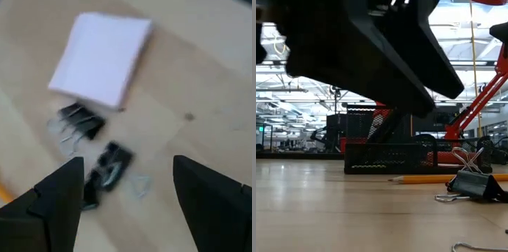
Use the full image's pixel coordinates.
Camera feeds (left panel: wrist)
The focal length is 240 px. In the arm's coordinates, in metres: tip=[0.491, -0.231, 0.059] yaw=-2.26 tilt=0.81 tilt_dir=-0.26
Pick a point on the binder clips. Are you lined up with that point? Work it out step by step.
Binder clips: at (112, 164)
Where the gripper would land if it went straight down: (155, 179)
Gap right in the image ≈ -0.029 m
Gap up in the image ≈ 0.011 m
Image right, in the arm's axes = (cos(yaw), sin(yaw)) = (cos(-2.26), sin(-2.26)) = (-0.636, -0.772)
Image up, in the arm's axes = (-sin(yaw), cos(yaw)) = (0.772, -0.636)
Move = gap right × image right + gap up × image up = -0.029 × (-0.636, -0.772) + 0.011 × (0.772, -0.636) = (0.027, 0.015) m
Target = tip + move = (0.491, -0.231) + (0.027, 0.015) = (0.518, -0.216) m
Distance to move = √(0.027² + 0.015²) = 0.031 m
Lined up (within 0.02 m)? 0.031 ≥ 0.02, so no
